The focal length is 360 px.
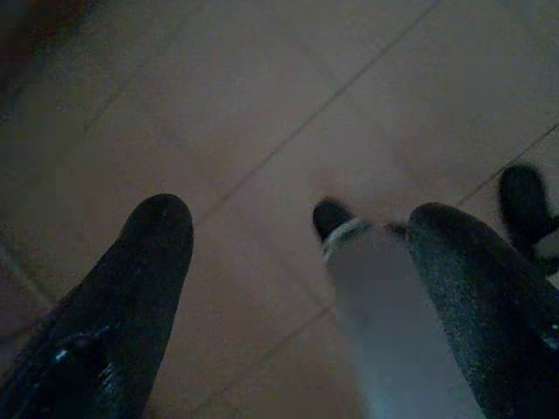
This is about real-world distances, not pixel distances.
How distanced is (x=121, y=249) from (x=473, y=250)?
7.2 cm

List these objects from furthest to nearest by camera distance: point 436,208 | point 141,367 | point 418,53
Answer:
point 418,53 → point 436,208 → point 141,367

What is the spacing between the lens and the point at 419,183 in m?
0.63

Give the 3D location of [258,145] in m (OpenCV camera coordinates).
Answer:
(-0.043, -0.116, 0.655)

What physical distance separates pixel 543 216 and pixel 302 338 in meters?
0.48

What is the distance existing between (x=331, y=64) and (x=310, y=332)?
50.0 cm

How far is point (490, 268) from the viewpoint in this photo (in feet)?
0.23

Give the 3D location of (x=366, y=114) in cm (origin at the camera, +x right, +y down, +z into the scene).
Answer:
(14.6, -16.4, 62.1)

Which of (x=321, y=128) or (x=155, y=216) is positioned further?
(x=321, y=128)

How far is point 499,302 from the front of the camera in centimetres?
6.4

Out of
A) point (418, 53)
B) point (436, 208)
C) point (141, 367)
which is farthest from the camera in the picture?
point (418, 53)

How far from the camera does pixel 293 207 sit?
2.187 feet

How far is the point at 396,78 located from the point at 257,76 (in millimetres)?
242

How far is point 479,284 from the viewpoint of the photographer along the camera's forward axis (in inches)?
2.74

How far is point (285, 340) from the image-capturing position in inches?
27.83

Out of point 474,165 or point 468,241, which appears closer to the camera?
point 468,241

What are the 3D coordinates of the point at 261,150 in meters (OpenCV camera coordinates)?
(-0.038, -0.107, 0.656)

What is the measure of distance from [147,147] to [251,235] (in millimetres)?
266

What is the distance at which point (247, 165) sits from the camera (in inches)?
26.19

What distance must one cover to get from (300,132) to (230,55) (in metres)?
0.19

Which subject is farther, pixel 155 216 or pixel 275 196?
pixel 275 196

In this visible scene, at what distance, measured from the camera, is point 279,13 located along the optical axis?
611 millimetres

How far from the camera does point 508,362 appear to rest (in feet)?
0.21
